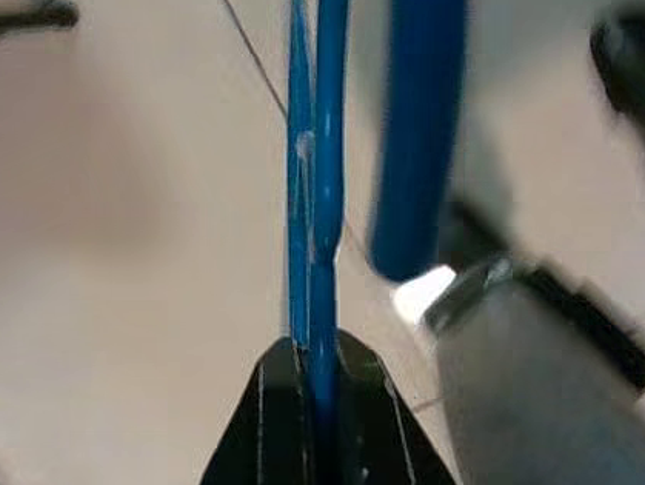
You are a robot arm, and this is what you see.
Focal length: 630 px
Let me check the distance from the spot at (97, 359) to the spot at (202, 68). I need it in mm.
407 mm.
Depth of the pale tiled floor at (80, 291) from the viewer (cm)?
81.1 cm.
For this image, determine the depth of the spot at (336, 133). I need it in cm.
8.6 cm.
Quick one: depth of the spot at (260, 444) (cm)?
7.4 cm.
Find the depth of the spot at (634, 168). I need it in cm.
66.4 cm.
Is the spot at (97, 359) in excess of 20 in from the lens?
Yes.
